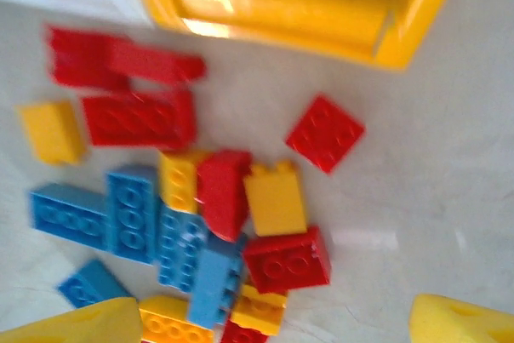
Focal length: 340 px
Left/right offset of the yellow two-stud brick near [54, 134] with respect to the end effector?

144 millimetres to the left

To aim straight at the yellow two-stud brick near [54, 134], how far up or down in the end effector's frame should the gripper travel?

7 millimetres up

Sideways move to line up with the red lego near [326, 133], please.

28 millimetres to the right

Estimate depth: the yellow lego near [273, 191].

about 195 millimetres

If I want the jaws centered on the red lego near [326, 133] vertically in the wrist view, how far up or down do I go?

22 millimetres up

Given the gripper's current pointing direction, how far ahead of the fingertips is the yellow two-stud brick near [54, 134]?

about 143 millimetres

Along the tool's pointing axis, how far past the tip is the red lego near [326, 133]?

about 98 millimetres

